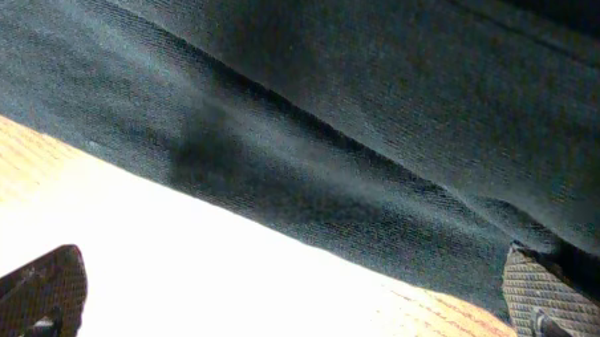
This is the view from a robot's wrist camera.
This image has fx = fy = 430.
**Depth estimate for the dark garment at (425,88), please. Report lengths in mm. Reply in plain English.**
The dark garment at (425,88) sits about 85 mm away.

**In the end effector frame, what up/down move lines me up with the dark garment at (425,88) (mm)? Reply in plain English.**
Should be 42 mm up.

**Need to know: does aligning with the dark garment at (425,88) require a leftward move of the jaws?**
no

